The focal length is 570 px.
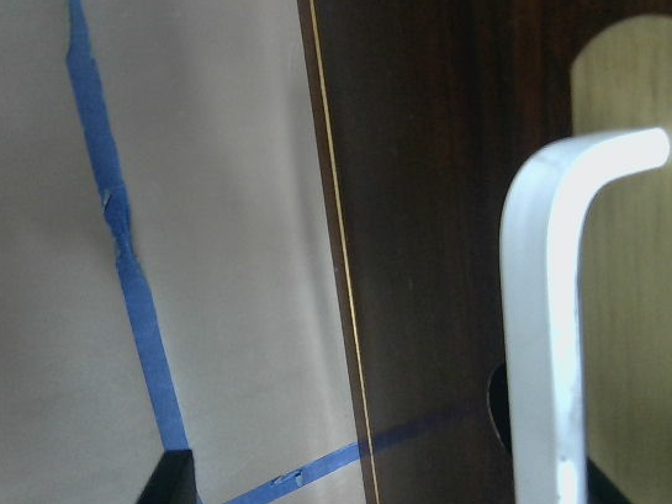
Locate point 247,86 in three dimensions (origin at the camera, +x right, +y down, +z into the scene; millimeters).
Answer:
(-39, -72, 247)

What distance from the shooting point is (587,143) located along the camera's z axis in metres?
0.113

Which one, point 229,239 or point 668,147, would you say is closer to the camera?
point 668,147

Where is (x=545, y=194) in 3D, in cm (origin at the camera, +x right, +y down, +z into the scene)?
(4.0, -1.1, 11.0)

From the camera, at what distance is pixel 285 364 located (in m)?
0.272

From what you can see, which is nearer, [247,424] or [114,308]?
[114,308]

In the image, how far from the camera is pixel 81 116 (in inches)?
8.43

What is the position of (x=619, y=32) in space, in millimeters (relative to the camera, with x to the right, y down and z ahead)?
(61, -47, 124)

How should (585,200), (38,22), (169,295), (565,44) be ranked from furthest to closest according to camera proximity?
(169,295) → (38,22) → (565,44) → (585,200)

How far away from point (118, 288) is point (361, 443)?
0.476ft

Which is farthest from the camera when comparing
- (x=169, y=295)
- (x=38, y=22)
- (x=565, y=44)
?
(x=169, y=295)

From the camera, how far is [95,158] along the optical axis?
0.217m

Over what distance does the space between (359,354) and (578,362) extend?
6.66 inches

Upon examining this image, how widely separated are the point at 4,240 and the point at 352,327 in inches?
6.09

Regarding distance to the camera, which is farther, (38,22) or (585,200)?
(38,22)

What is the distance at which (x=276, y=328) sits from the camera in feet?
0.878

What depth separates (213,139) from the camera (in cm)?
24.2

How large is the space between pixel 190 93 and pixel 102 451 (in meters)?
0.152

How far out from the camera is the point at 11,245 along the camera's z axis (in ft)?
0.676

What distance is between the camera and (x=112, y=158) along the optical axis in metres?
0.221

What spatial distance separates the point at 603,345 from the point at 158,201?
0.561 ft

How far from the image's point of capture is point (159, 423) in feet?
0.796

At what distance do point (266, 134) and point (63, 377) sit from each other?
13.1 cm
